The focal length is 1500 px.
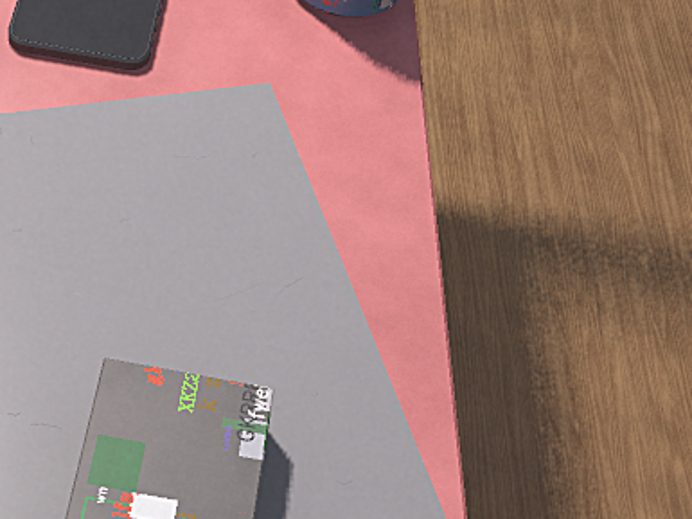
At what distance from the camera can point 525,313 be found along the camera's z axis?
185.3 cm

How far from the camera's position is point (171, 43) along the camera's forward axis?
0.798 meters

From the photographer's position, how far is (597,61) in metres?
2.172

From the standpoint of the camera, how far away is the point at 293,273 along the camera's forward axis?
712mm

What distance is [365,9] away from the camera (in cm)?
82.5
